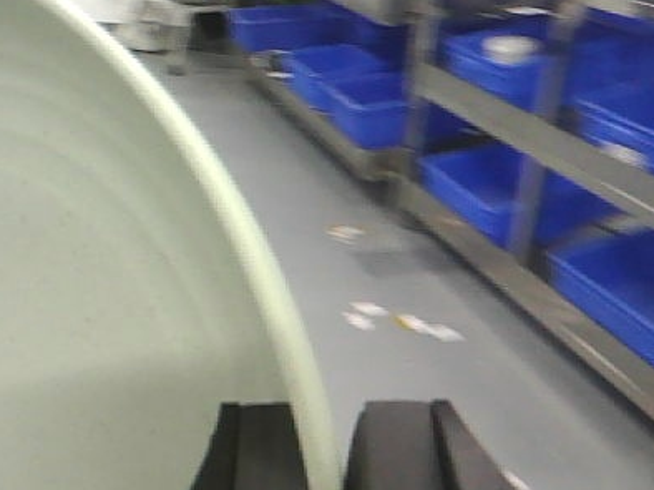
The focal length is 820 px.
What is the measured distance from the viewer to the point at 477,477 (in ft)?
0.298

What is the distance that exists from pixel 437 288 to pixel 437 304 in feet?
0.308

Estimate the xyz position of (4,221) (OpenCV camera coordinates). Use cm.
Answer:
(-5.9, -0.4, 15.1)

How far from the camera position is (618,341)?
1.867 m

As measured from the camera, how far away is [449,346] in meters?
2.132

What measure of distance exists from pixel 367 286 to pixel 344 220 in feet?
1.448

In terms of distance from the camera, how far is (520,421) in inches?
74.28

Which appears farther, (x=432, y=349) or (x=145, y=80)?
(x=432, y=349)

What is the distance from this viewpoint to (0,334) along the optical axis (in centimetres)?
15.7

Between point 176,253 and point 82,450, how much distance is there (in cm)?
4.7

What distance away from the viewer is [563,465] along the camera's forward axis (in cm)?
177.0

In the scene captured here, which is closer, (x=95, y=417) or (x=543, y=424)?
(x=95, y=417)

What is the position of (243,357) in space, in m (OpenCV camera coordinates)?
(-0.013, 0.018, 0.128)

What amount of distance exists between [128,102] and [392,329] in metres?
2.129

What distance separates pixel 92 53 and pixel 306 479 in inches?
2.71

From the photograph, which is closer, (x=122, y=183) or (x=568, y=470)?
(x=122, y=183)

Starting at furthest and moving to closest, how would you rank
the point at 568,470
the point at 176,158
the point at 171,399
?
1. the point at 568,470
2. the point at 171,399
3. the point at 176,158

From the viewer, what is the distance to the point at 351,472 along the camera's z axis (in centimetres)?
9.8

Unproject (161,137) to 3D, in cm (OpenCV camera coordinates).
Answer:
(-2.4, -1.6, 11.9)

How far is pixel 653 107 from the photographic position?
5.985 feet

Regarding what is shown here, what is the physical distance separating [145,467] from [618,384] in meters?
1.868

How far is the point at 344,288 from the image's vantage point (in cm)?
241.5

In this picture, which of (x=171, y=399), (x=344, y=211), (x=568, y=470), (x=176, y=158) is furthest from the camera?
(x=344, y=211)
